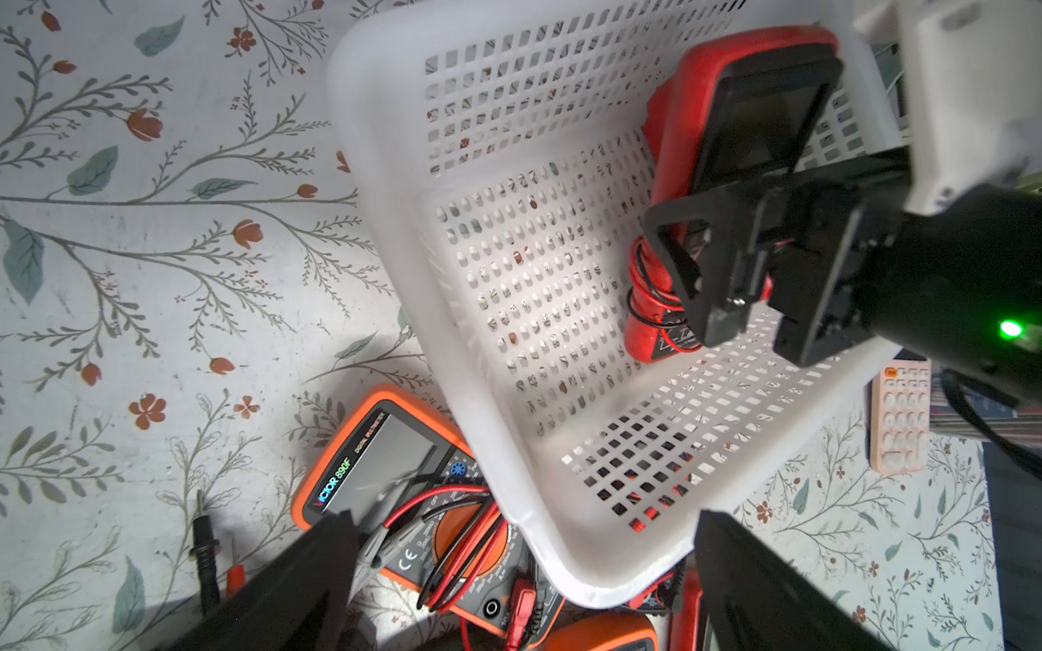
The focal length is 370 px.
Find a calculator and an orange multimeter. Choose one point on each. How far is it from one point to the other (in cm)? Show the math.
Calculator: pixel (898, 417), depth ~ 38.1 cm
Orange multimeter: pixel (394, 480), depth ~ 19.9 cm
Difference across the image ~ 46.4 cm
Depth difference = 38.1 - 19.9 = 18.2 cm
Straight-line distance = sqrt(difference across the image**2 + depth difference**2) = sqrt(46.4**2 + 18.2**2) = 49.8 cm
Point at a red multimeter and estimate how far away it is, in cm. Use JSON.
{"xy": [726, 95], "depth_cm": 15.4}
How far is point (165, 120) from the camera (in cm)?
20.9
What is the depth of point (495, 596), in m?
0.212
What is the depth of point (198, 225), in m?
0.211
